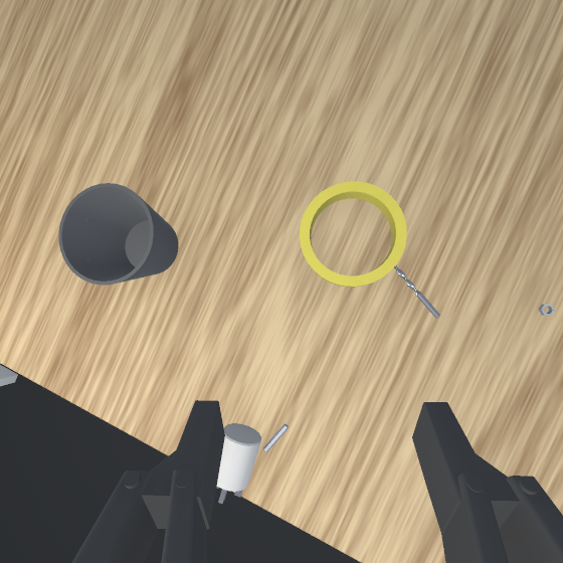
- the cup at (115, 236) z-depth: 36.0 cm.
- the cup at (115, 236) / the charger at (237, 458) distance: 24.0 cm.
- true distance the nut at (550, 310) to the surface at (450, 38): 26.6 cm.
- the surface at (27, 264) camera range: 39.4 cm.
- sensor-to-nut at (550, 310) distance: 31.9 cm.
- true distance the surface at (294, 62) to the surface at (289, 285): 22.2 cm.
